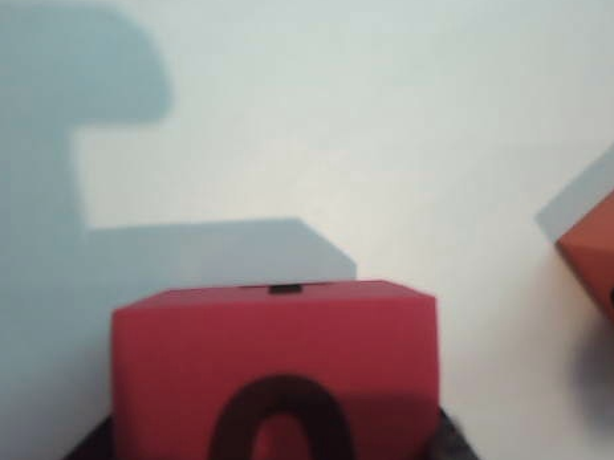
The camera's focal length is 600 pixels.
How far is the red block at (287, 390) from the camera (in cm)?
9.1
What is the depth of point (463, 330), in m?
0.166
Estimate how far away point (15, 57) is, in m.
0.139
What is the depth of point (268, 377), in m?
0.092
